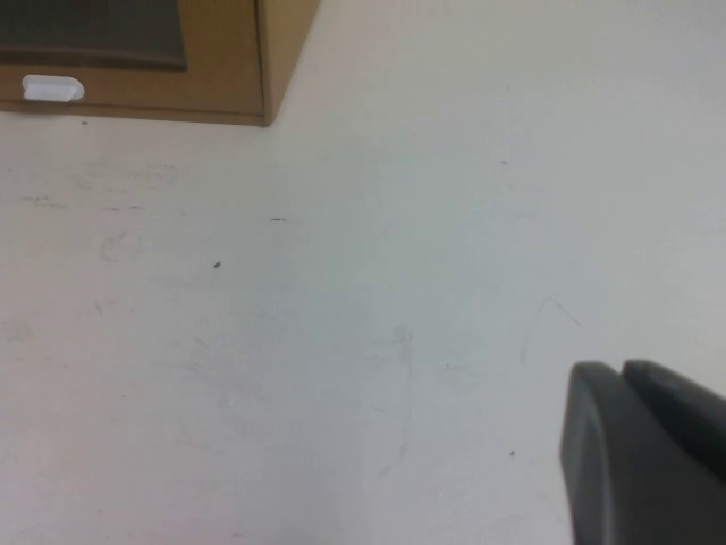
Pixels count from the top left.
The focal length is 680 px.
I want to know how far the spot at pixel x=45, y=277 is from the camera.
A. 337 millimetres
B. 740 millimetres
A

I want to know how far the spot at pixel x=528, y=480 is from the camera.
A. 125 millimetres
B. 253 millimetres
B

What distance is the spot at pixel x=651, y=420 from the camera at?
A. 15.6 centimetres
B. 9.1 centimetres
B

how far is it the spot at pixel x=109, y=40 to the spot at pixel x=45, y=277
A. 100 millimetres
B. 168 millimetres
B

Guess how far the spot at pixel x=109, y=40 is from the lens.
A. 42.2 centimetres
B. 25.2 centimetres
A

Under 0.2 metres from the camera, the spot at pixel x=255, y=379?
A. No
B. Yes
A

